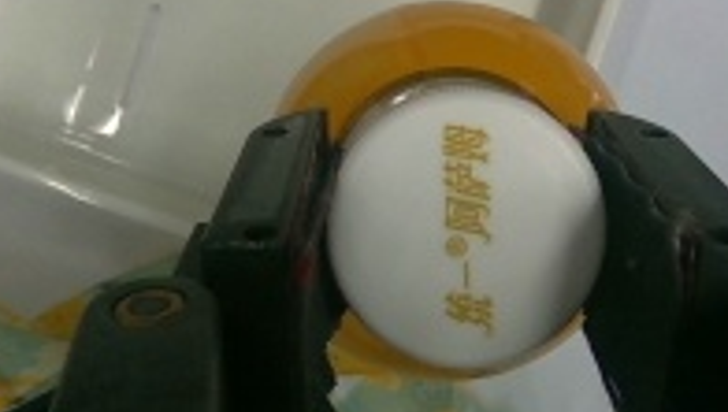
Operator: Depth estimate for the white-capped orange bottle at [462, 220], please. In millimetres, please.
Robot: 93 mm
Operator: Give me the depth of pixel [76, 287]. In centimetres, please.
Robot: 27.6 cm
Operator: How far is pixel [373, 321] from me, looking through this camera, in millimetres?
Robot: 96 mm
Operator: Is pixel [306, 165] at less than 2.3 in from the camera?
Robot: No
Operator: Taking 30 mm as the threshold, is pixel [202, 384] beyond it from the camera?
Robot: Yes
